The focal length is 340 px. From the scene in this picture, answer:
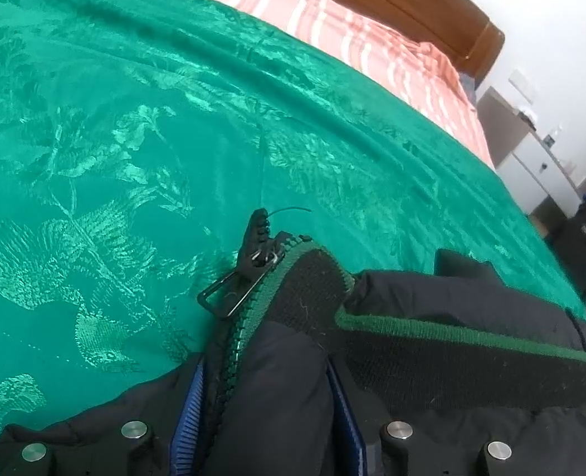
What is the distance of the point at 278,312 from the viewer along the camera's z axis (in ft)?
0.369

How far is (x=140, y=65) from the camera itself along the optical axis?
25.7 centimetres

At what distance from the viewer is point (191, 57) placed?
0.320 m

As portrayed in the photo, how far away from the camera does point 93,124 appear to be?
175 mm

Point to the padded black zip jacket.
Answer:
[460, 411]

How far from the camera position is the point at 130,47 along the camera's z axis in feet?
0.909

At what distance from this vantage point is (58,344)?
0.295ft

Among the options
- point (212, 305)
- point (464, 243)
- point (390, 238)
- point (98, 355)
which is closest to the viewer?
point (98, 355)

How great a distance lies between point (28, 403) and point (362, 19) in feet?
5.028

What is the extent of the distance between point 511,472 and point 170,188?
0.181 meters

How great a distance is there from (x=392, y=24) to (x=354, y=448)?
66.07 inches

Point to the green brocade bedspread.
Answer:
(42, 161)

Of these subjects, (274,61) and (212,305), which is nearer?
(212,305)

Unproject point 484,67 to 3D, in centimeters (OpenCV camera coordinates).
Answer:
(99.9, -89.9, 142.2)

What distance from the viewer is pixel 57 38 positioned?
23.0cm

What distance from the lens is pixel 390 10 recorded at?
128.0cm

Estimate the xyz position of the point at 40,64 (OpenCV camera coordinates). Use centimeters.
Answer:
(-19.2, -14.7, 19.3)

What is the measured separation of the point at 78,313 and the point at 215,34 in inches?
17.13

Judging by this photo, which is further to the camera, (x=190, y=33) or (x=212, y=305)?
(x=190, y=33)
